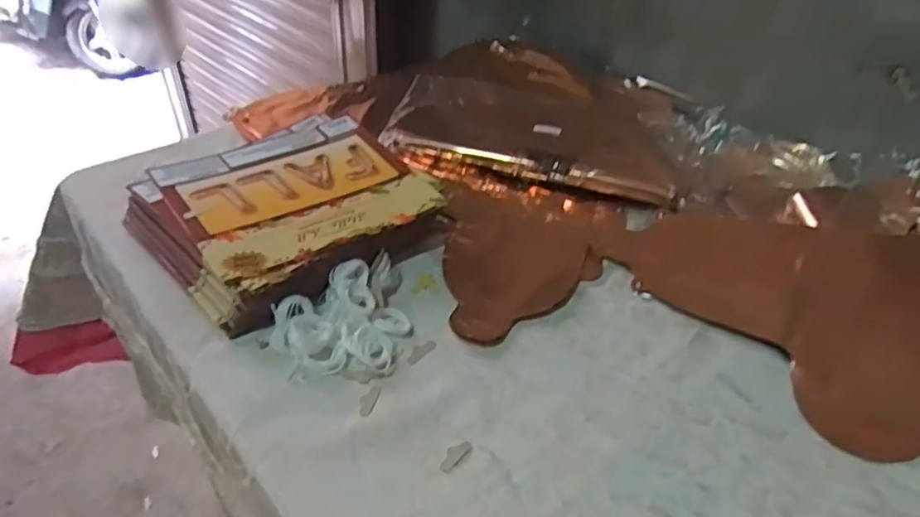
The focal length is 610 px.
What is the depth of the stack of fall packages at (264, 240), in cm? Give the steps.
Edges: (123, 224), (443, 197)
Actual span ≈ 27.2 cm
Apparent span = √((443 - 123)² + (224 - 197)²) = 321 px
Depth = focal length × actual span / apparent span = 610 × 27.2 / 321 = 51.7 cm
